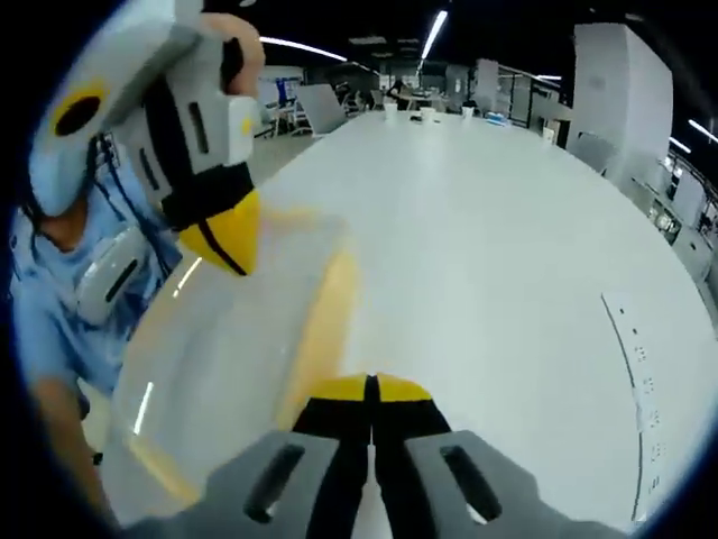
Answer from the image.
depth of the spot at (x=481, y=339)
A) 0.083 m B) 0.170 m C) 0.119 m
B)

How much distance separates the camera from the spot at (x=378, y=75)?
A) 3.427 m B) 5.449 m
A)

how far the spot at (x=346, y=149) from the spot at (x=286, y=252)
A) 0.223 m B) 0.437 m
B)

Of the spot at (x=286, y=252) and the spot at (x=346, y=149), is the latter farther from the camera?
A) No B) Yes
B)

